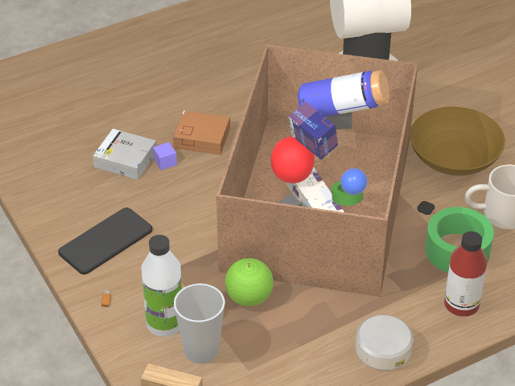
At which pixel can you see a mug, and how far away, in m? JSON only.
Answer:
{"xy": [497, 197], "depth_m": 2.176}

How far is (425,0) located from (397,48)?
17.0 cm

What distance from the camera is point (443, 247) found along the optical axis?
2.116 metres

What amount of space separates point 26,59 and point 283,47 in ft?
1.782

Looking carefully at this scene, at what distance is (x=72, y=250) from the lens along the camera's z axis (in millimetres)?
2167

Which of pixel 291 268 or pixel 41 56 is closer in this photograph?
pixel 291 268

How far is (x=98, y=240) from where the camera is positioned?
7.160ft

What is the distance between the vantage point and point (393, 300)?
6.888ft

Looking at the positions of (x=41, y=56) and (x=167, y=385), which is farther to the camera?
(x=41, y=56)

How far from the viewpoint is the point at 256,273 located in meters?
2.049

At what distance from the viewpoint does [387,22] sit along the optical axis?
232.3 centimetres

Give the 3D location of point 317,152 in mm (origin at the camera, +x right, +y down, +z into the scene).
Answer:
(96, -65, 2158)

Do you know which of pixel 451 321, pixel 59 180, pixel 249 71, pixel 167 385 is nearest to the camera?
pixel 167 385

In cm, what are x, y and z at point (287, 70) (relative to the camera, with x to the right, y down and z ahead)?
(5.2, -21.2, 231.6)

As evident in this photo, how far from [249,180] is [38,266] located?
388 mm

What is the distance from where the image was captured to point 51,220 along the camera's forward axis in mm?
2227

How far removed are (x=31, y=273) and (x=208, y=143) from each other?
102.0 cm

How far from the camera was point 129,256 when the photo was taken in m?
2.168
